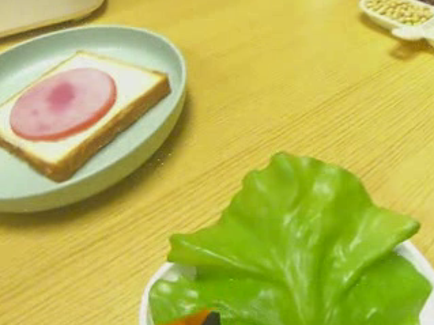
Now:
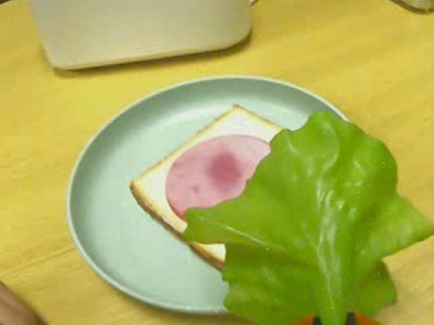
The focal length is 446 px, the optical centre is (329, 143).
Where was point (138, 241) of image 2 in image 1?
out of view
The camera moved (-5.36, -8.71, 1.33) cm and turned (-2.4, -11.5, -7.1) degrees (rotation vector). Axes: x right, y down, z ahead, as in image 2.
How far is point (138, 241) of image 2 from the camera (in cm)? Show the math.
Same point in image 1: out of view, so can't triangulate
Estimated depth ≈ 25.1 cm
